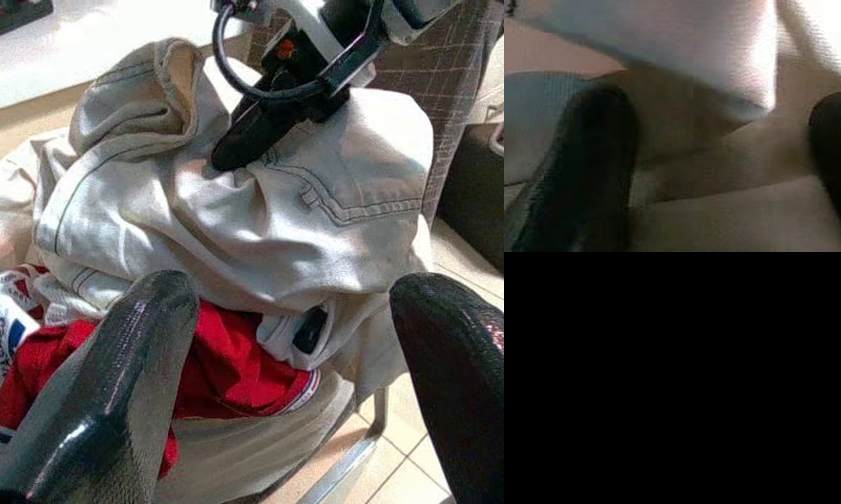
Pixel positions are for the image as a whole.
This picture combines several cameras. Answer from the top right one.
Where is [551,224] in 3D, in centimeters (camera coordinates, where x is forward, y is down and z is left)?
(6.5, 1.3, 1.6)

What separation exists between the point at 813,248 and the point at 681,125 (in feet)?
0.11

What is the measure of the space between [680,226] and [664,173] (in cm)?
1.1

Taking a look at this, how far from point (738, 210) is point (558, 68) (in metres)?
0.05

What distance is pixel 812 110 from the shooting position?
0.10 m

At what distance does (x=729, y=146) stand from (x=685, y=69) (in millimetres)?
18

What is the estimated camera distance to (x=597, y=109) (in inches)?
3.42

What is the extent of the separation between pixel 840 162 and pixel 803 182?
1.1cm

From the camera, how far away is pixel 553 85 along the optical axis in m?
0.10

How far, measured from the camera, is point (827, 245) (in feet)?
0.27

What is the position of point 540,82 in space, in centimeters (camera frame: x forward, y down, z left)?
(9.8, -0.9, 2.7)

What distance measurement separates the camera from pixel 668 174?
3.75 inches

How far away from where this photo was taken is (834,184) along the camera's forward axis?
0.08 m

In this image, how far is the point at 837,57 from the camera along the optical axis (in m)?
0.10

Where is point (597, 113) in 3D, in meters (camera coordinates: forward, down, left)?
(0.086, -0.002, 0.013)

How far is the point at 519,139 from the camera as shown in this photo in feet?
0.34

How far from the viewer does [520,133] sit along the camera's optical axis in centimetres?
10.2
